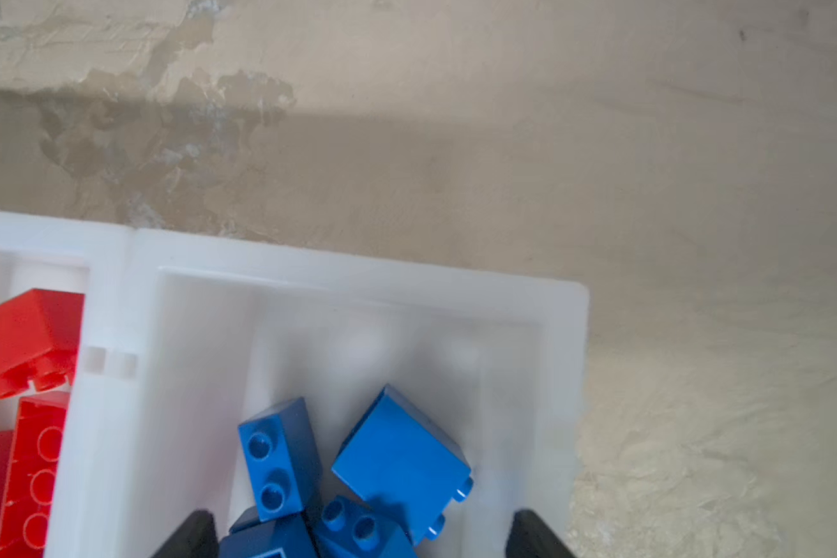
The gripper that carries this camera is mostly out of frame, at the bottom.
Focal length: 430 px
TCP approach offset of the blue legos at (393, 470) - 5 centimeters
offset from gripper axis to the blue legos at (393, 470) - 1 centimeter to the right, then 3 centimeters down
